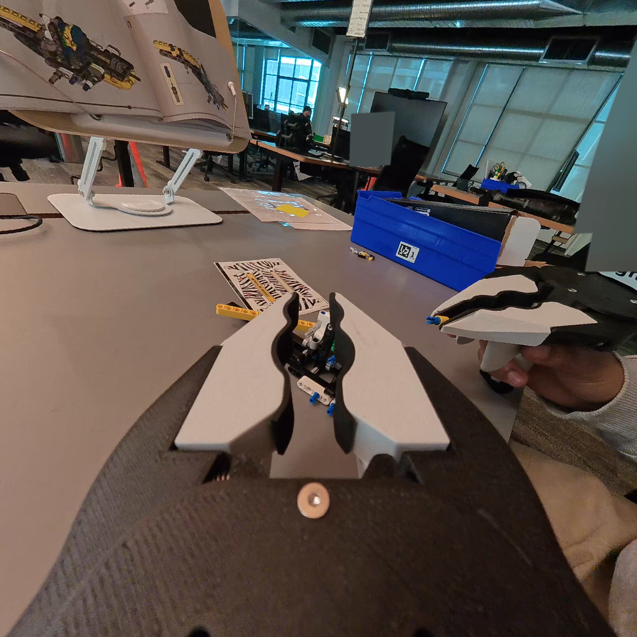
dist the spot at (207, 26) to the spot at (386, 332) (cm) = 57.3
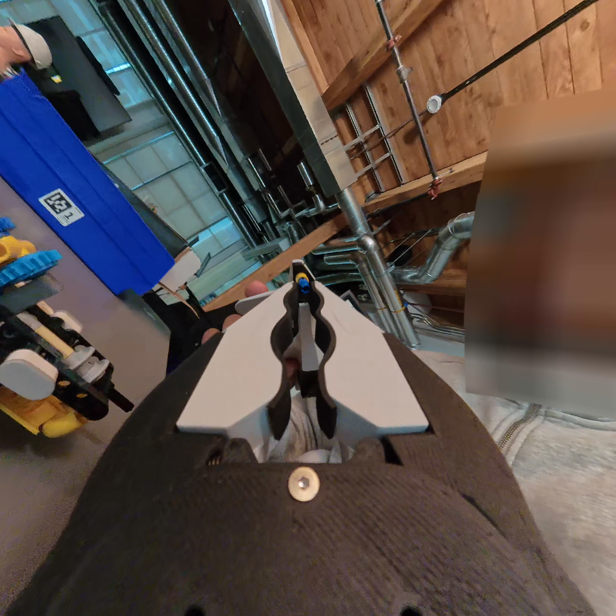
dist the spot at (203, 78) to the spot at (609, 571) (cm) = 554.3
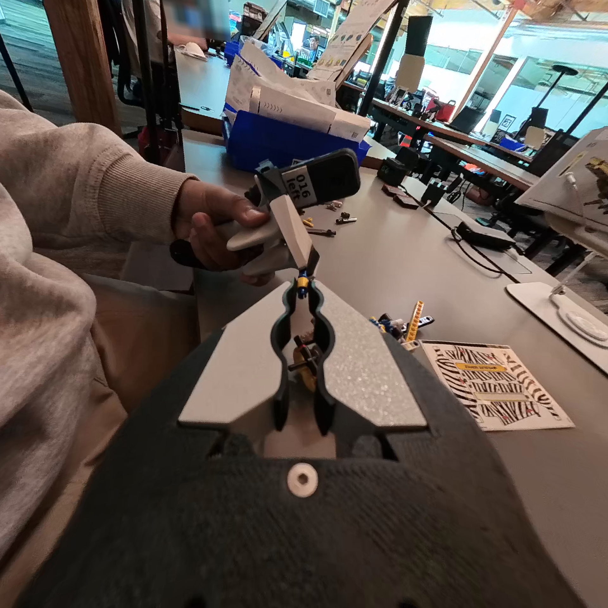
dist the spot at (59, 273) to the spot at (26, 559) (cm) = 16.5
